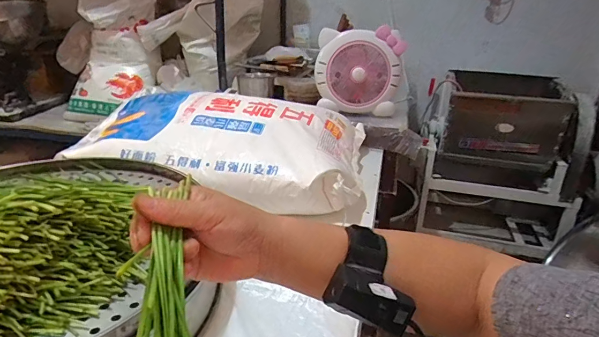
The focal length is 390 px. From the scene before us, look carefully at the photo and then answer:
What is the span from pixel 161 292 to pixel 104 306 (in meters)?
0.237

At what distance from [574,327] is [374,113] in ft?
3.457

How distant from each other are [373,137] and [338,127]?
8.50 inches

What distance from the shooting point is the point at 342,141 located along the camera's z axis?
93.6cm

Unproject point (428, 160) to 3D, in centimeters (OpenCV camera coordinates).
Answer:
(67.5, -4.1, 205.6)

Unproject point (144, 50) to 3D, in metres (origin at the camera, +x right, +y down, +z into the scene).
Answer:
(-0.778, -0.590, 1.976)

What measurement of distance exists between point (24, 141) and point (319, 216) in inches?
86.24

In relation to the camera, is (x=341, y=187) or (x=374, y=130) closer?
(x=341, y=187)

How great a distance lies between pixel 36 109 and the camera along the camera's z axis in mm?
2189

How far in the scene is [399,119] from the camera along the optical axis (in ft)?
4.087

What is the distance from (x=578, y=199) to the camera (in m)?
1.900

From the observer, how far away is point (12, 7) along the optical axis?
2.164 m

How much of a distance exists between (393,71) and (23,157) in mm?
2091

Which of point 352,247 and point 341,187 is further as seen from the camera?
point 341,187

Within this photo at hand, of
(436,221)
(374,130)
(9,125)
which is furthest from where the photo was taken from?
(436,221)

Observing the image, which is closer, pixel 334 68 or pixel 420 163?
pixel 334 68

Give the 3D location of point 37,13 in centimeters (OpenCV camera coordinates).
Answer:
(-151.6, -89.5, 228.2)

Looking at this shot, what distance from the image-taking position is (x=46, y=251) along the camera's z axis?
0.435m

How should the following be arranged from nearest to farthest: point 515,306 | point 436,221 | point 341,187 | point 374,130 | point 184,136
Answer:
1. point 515,306
2. point 341,187
3. point 184,136
4. point 374,130
5. point 436,221

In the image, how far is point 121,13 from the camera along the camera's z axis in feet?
6.727

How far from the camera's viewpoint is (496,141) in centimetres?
191.1

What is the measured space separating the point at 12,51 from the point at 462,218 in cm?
272.5

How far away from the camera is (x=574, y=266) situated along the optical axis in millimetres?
1731
